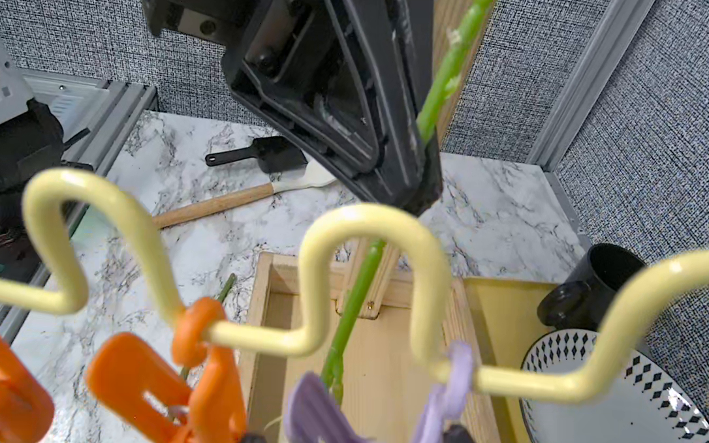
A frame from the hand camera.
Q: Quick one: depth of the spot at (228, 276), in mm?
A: ~523mm.
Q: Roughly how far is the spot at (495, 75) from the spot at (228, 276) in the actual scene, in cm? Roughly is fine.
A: ~55cm.
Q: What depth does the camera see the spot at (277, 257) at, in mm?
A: ~493mm.
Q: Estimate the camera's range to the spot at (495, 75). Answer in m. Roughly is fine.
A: ~0.76m.
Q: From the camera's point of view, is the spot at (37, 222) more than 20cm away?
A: No.
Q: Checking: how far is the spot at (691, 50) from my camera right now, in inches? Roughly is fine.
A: ~23in.
